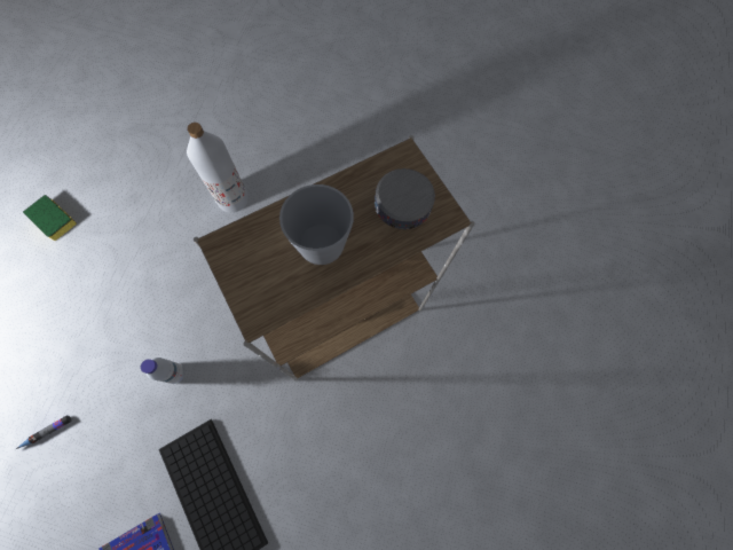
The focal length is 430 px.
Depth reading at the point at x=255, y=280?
Roughly 0.595 meters.
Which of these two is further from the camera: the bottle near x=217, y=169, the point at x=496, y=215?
The point at x=496, y=215.
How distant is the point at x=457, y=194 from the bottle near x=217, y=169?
Roughly 0.659 meters.
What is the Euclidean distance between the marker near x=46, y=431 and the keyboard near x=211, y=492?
Roughly 0.412 meters.
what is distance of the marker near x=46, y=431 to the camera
Roughly 0.988 meters.
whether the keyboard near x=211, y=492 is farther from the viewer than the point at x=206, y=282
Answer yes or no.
No.
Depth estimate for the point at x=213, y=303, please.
Roughly 1.116 meters.
